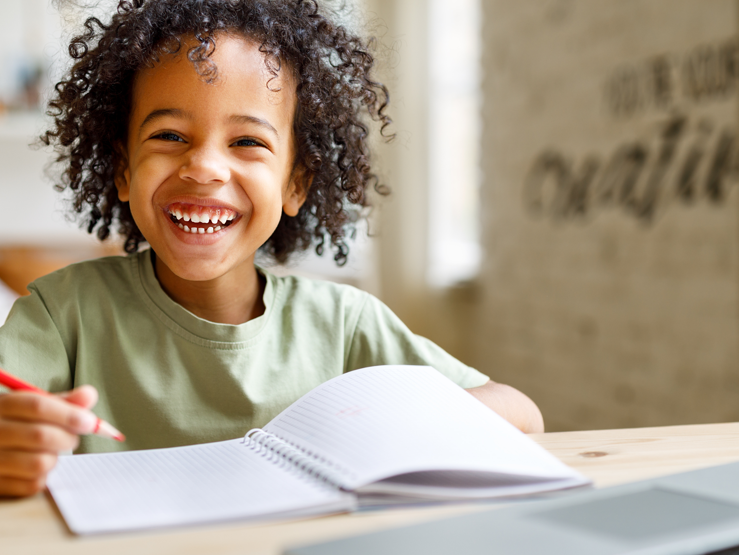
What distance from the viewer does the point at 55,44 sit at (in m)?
5.33

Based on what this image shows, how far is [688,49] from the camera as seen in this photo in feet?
7.59

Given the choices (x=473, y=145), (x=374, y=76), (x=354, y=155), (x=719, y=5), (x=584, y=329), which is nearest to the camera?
(x=354, y=155)

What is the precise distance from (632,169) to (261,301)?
5.67ft

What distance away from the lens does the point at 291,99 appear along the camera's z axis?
1.05 metres

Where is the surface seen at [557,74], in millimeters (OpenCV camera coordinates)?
(540, -584, 2935)

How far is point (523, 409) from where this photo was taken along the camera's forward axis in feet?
2.98

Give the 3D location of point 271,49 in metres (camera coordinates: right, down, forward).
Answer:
(-0.10, -0.23, 1.02)

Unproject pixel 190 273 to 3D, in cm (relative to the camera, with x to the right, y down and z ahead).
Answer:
(-17, 0, 95)

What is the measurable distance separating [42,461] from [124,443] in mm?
342

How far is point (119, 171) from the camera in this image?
110 centimetres

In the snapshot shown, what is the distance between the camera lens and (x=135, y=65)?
100cm

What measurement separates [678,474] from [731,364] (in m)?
1.69

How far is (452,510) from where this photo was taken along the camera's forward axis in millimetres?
573

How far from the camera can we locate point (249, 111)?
965 millimetres

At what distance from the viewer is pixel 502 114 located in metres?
3.29

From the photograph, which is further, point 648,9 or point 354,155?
point 648,9

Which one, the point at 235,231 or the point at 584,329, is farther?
the point at 584,329

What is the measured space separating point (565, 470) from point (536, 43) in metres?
2.58

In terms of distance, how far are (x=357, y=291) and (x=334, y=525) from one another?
56 centimetres

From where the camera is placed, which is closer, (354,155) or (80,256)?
(354,155)

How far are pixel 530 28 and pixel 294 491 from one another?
2.68m

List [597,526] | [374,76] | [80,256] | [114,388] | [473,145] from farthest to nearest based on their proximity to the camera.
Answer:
1. [80,256]
2. [473,145]
3. [374,76]
4. [114,388]
5. [597,526]
